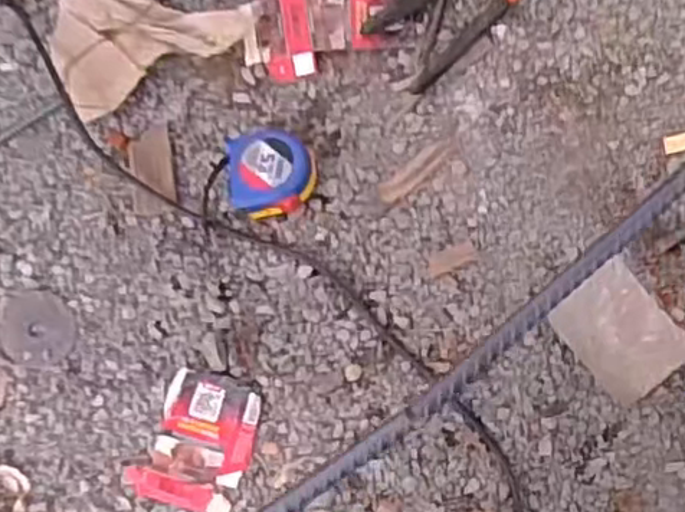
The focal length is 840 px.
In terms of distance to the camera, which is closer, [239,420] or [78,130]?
[239,420]

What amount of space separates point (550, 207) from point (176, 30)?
35.9 centimetres

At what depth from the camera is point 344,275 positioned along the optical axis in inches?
29.40

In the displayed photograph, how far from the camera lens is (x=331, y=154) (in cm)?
77.4

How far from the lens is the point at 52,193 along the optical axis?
83.5 cm

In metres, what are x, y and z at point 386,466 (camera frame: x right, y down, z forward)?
(0.036, 0.177, 0.700)

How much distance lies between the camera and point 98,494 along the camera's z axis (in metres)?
0.756

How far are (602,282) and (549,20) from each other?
26.5cm

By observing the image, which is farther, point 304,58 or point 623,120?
point 304,58

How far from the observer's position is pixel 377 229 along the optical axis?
0.748m

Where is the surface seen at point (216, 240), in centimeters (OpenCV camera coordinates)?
(-10.3, -1.0, 78.1)

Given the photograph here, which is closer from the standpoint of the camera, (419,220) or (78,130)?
(419,220)

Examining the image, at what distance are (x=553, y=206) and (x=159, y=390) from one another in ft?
1.221

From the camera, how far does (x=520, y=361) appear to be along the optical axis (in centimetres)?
69.0

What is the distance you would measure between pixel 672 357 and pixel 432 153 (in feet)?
0.930

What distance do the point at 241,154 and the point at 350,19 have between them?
6.17 inches

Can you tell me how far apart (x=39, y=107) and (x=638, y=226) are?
643 millimetres

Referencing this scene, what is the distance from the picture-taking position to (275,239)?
767mm

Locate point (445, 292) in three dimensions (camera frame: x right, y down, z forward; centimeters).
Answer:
(8.9, 3.1, 72.3)

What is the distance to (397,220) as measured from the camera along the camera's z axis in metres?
0.746

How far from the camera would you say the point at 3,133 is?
859 millimetres
